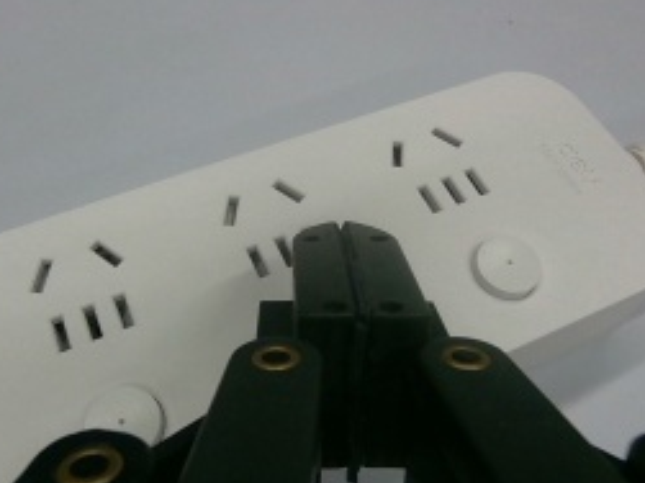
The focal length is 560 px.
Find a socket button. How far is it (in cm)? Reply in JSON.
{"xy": [507, 268], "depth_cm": 12.2}
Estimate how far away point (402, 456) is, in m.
0.09
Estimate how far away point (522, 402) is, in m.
0.07
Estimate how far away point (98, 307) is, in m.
0.11
